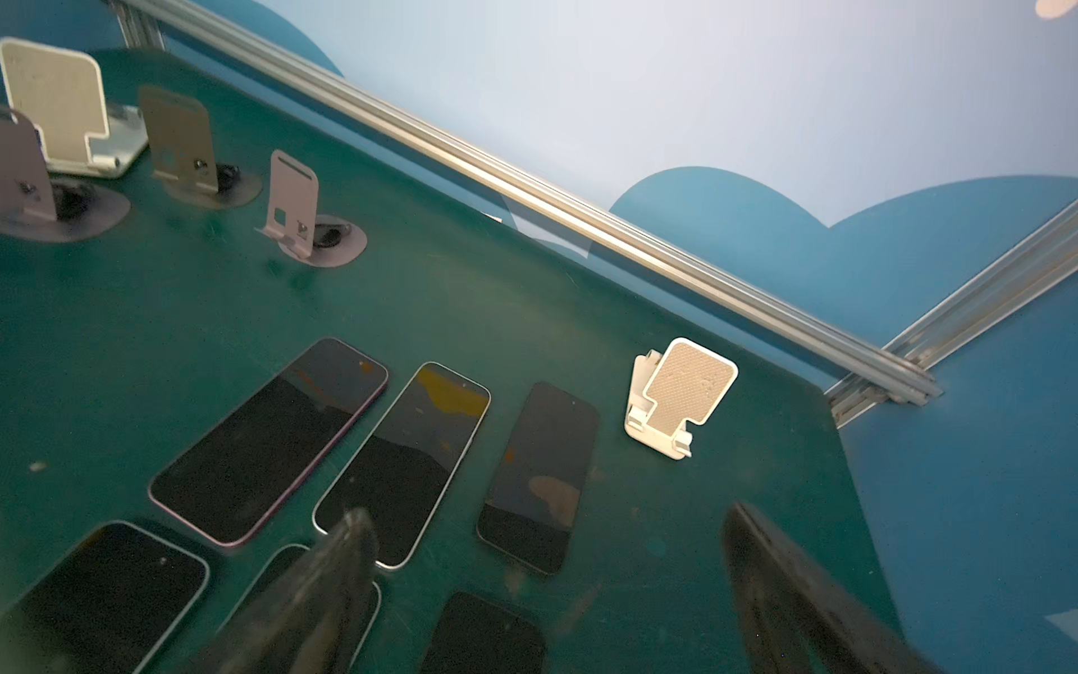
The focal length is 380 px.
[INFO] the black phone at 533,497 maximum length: 5.7 inches.
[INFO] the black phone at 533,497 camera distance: 12.0 inches.
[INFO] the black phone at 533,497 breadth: 2.8 inches.
